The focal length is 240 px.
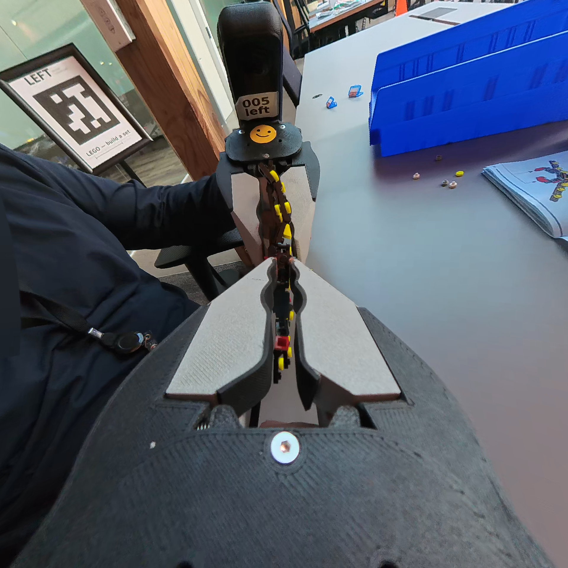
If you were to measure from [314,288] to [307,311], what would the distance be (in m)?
0.016

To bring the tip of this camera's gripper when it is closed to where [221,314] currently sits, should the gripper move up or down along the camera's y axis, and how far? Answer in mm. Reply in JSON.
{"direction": "down", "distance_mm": 26}

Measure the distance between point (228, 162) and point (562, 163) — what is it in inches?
14.74

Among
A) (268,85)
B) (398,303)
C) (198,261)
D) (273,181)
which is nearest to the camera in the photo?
(273,181)

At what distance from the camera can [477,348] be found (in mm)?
189

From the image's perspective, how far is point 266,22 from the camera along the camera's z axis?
0.517 ft

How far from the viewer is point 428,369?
2.79 inches

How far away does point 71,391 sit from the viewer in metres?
0.247

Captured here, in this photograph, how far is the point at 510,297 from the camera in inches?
8.07

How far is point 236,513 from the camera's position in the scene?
0.041 metres

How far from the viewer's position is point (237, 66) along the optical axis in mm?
178

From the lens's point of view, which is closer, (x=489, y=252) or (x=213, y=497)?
(x=213, y=497)

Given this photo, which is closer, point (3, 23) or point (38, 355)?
point (38, 355)

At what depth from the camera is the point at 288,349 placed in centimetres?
14.9

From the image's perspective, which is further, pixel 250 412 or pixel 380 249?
pixel 380 249

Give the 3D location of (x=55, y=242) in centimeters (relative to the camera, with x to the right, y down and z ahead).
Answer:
(-27.9, -5.1, 29.1)

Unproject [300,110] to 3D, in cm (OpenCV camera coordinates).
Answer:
(5.0, -54.3, 74.5)

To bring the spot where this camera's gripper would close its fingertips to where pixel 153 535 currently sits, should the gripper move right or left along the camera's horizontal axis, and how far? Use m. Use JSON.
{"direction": "left", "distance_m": 0.021}

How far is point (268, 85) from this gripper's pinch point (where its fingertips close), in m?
0.156

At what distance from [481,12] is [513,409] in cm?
142.4

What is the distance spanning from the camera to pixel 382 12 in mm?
2190

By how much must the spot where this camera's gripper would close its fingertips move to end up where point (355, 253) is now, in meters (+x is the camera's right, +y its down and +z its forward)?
(0.089, -0.024, 0.140)

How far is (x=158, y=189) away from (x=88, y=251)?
0.657 ft

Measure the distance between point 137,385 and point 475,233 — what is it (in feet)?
1.056

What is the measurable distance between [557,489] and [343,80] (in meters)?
1.043

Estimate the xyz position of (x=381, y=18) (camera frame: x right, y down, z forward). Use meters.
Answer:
(1.282, -3.488, 3.134)

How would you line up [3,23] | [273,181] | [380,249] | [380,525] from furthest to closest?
[3,23], [380,249], [273,181], [380,525]
